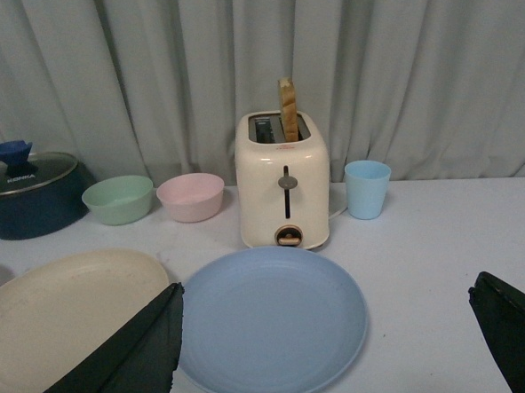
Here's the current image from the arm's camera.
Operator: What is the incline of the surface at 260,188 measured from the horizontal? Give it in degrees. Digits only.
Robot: 86
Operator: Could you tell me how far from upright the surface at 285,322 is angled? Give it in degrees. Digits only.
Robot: 89
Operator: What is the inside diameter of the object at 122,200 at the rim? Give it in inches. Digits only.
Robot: 4.3
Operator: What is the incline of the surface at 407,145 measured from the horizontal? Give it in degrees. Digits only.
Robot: 81
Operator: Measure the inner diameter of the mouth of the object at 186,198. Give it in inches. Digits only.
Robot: 4.4
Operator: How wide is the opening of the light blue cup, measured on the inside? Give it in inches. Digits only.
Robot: 2.9
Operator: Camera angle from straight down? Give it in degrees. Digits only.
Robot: 61
